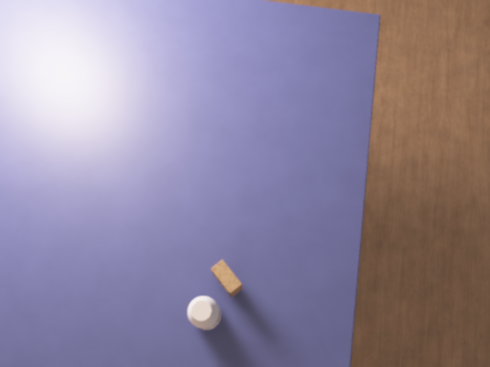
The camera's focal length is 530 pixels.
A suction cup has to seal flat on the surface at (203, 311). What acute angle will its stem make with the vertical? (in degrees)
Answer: 0 deg
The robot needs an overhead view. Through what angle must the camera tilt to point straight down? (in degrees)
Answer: 17 deg
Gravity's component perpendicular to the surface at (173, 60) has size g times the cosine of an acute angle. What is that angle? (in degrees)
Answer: 0 deg
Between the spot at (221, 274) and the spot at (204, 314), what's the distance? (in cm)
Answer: 8cm
